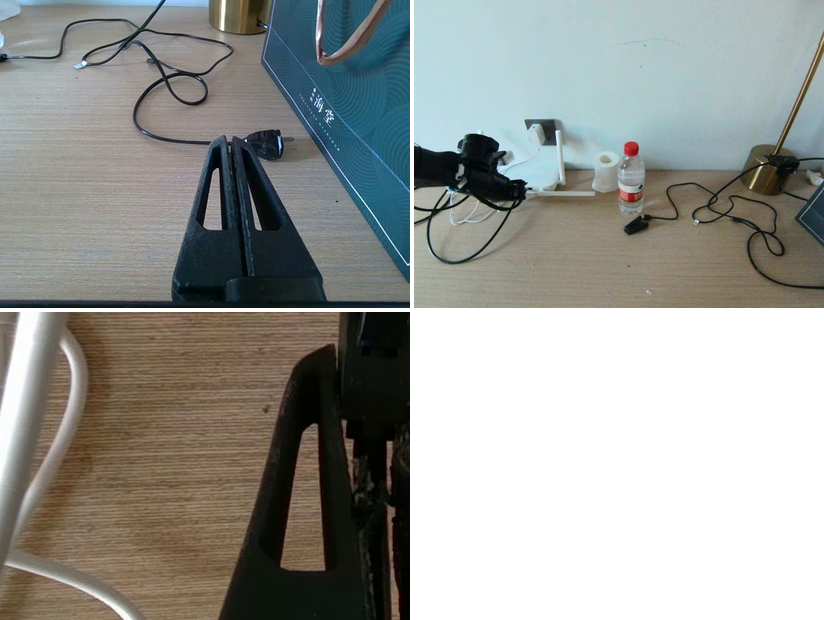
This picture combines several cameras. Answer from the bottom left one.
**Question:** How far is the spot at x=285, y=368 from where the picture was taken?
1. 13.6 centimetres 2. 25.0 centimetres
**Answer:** 1. 13.6 centimetres

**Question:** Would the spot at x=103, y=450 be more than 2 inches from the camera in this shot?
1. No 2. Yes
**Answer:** 2. Yes

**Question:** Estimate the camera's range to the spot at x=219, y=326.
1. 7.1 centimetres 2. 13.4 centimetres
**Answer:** 2. 13.4 centimetres

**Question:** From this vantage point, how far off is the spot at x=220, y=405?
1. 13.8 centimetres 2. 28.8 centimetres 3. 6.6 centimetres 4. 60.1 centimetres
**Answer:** 1. 13.8 centimetres

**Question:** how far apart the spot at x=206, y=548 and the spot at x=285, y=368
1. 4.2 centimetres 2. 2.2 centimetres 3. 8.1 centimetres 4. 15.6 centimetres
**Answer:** 1. 4.2 centimetres

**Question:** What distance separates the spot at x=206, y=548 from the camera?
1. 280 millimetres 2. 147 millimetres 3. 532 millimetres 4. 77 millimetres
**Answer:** 2. 147 millimetres

